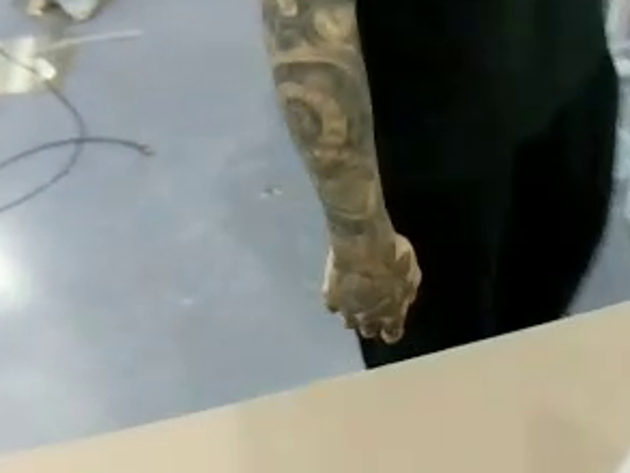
### Please give distance of the surface at column 119, row 420 from the surface at column 293, row 284. Answer in feet.
Taking depth into account, the surface at column 119, row 420 and the surface at column 293, row 284 are 1.7 feet apart.

### Looking at this photo, what's the depth of the surface at column 463, row 465? Answer in feet.
Relative to the camera, the surface at column 463, row 465 sits at a depth of 1.8 feet.

### Find the distance between the surface at column 267, row 278 and the camera. Answer in feet.
The range from the camera to the surface at column 267, row 278 is 6.2 feet.

